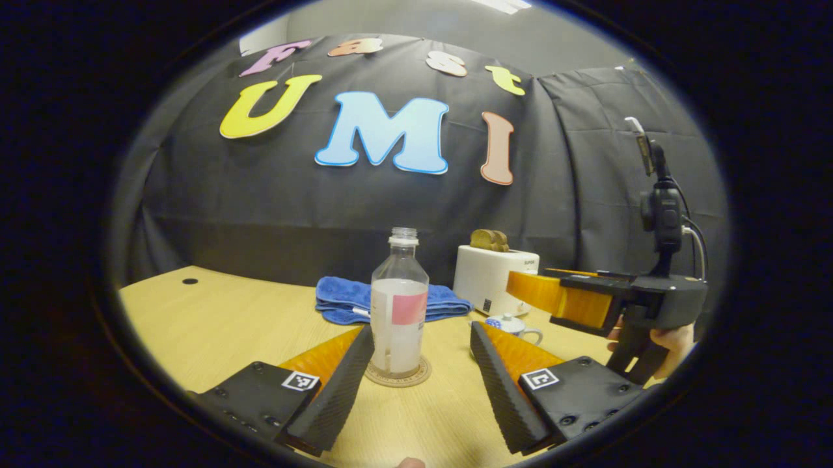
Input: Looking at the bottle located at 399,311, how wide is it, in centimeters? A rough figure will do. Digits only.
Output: 6
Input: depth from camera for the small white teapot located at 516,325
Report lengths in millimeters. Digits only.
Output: 243
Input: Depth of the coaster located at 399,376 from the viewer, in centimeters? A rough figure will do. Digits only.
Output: 21
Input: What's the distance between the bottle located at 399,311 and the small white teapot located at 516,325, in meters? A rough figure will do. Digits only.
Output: 0.17
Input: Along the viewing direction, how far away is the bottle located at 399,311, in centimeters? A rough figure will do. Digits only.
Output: 19
